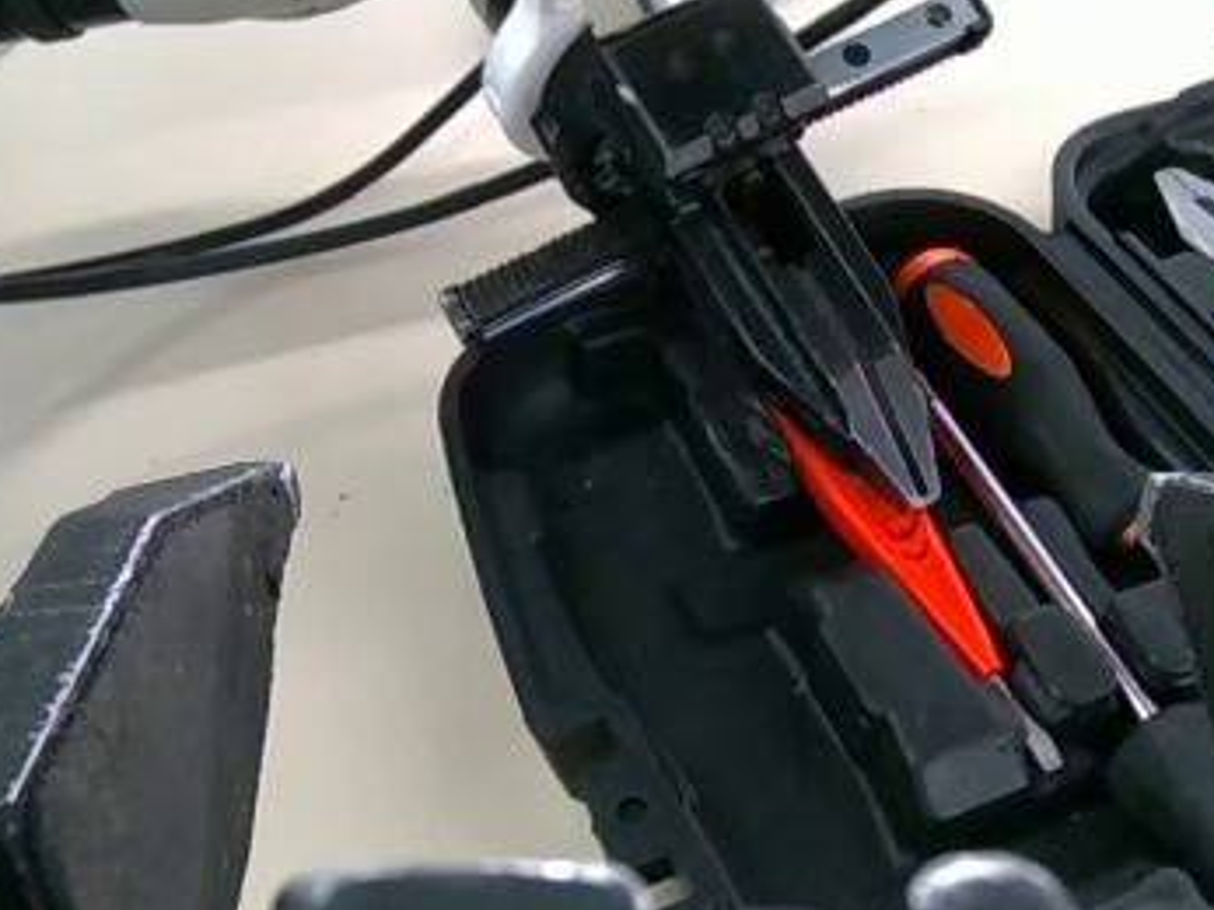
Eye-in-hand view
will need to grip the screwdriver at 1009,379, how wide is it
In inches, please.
1.0 in

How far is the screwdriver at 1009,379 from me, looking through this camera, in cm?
28.2 cm

